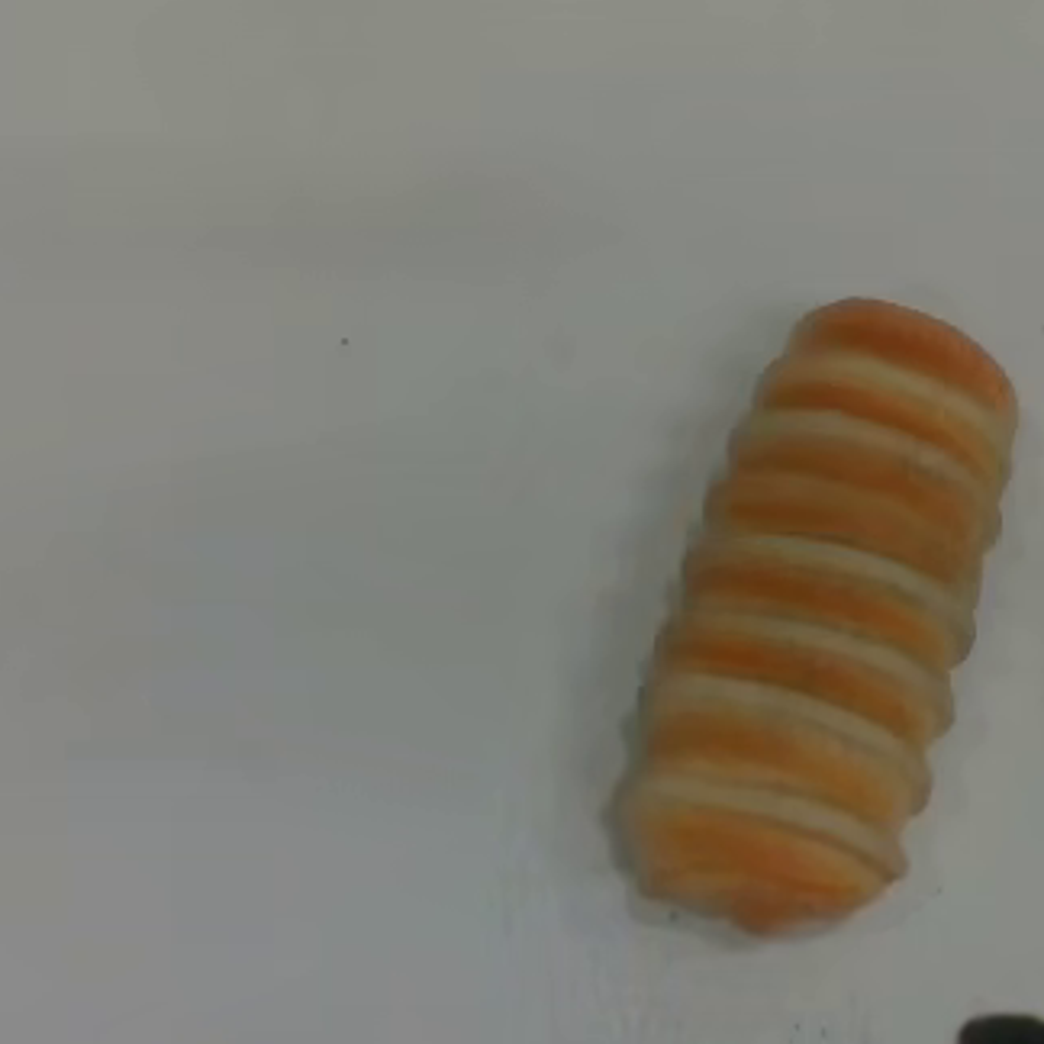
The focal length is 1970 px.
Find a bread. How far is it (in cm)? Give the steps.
Position in the image: (823, 607)
Edge pixels: (730, 925), (913, 310)
Size in pixels = √((913 − 730)² + (925 − 310)²) = 642 px
Real size ≈ 14.5 cm
Depth = focal length × real size / size in pixels = 1970 × 14.5 / 642 = 44.5 cm
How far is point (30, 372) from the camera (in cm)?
44.6
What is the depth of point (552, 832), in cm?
42.4
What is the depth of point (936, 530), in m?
0.420
